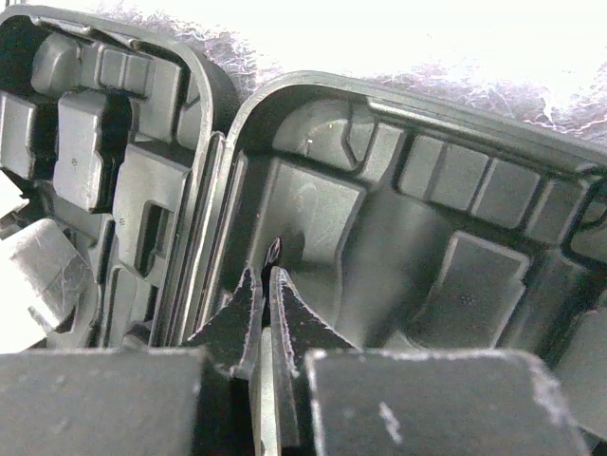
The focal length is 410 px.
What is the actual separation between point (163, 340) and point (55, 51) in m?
0.140

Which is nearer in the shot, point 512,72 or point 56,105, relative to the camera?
point 512,72

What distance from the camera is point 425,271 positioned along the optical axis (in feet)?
0.451

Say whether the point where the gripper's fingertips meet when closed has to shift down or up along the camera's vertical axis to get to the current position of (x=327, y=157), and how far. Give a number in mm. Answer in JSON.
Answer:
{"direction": "up", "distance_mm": 44}

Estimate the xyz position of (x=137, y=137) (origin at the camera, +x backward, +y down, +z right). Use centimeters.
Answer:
(-18.0, -4.1, -7.5)

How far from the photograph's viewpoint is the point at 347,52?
14.9 cm

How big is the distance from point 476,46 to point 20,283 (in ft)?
0.487

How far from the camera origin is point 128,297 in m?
0.187

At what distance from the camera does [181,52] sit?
152 millimetres

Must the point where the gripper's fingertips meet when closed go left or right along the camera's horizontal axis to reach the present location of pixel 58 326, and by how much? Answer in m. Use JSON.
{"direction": "left", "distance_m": 0.053}

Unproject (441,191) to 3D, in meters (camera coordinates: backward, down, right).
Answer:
(-0.135, -0.012, 0.044)

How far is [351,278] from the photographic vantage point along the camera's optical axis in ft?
0.484

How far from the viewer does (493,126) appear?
0.110m

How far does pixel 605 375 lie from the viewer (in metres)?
0.110

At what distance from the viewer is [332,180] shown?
5.83 inches

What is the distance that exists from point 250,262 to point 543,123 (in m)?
0.110

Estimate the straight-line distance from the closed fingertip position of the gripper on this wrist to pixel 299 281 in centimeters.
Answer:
1.5

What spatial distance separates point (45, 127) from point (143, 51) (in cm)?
6.4

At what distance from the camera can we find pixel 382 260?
14.2cm

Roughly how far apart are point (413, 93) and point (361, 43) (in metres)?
0.039

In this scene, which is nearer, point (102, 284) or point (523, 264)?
point (523, 264)

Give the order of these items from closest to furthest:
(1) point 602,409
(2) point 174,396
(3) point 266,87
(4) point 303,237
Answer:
(2) point 174,396, (1) point 602,409, (3) point 266,87, (4) point 303,237

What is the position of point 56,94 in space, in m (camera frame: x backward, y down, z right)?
(-0.181, -0.062, -0.115)

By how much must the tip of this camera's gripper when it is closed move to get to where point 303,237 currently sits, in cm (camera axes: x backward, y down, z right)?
(-0.7, -1.4, 1.2)

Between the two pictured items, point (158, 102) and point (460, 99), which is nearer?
point (460, 99)

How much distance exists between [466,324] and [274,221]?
0.248 feet

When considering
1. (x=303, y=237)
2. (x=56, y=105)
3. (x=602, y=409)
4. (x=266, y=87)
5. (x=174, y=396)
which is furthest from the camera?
(x=56, y=105)
